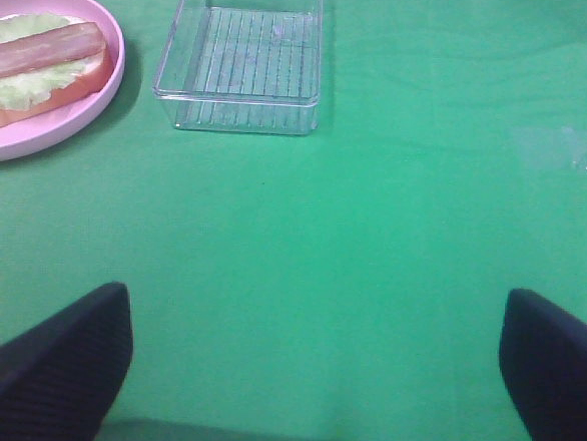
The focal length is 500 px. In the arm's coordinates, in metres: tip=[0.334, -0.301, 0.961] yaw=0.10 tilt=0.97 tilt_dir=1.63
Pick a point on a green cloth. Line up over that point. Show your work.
Green cloth: pixel (401, 221)
Spot straight below the gripper: below the image
Offset right in the image: about 0.084 m
Offset up in the image: about 0.161 m
Image right, in the arm's axes = (cos(yaw), sin(yaw)) = (cos(0.10), sin(0.10)) = (0.995, 0.100)
Image up, in the arm's axes = (-sin(yaw), cos(yaw)) = (-0.100, 0.995)
Move = offset right * image right + offset up * image up = 0.084 * (0.995, 0.100) + 0.161 * (-0.100, 0.995) = (0.067, 0.169) m
Goal = tip + move = (0.334, -0.301) + (0.067, 0.169) = (0.401, -0.132) m
Length of the move = sqrt(0.067^2 + 0.169^2) = 0.182 m
Lined up before the move (within 0.02 m)? 0.182 >= 0.02, so no
